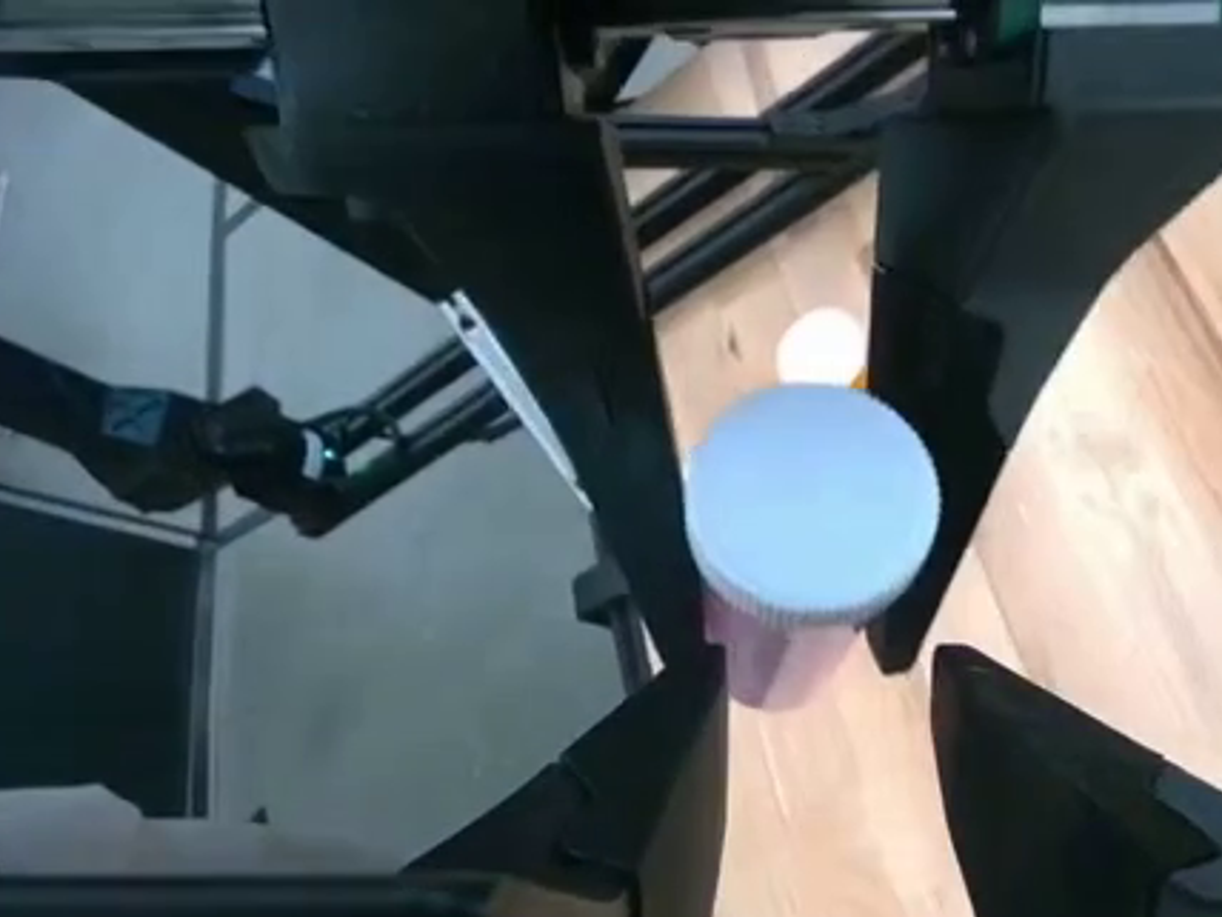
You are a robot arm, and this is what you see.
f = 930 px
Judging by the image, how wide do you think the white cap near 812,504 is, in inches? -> around 1.0 in
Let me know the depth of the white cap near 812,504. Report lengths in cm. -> around 9.4 cm
